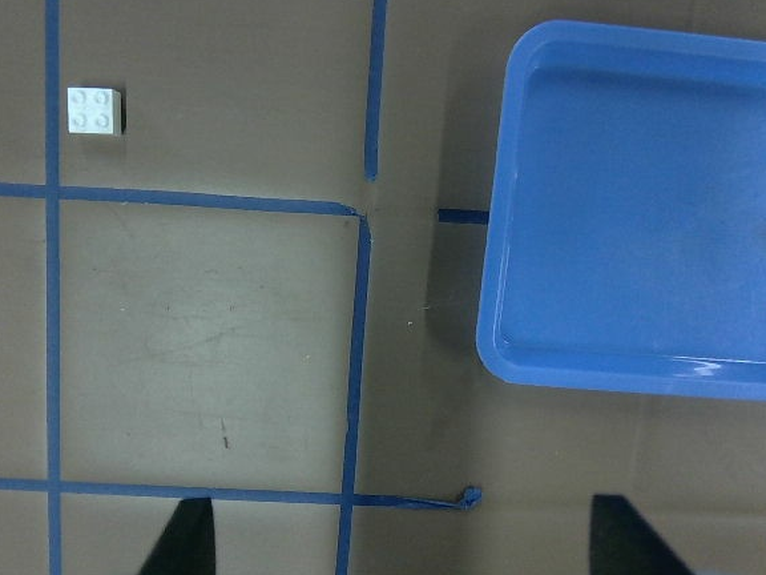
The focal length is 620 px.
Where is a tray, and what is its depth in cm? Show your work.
Location: (633, 260)
Edge pixels: (626, 390), (653, 30)
Size in pixels = √((653 − 626)² + (390 − 30)²) = 361 px
Physical size ≈ 26.4 cm
Depth = focal length × physical size / size in pixels = 620 × 26.4 / 361 = 45.3 cm
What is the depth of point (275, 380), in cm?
50.1
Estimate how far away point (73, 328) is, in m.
0.491
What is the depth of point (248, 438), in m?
0.507
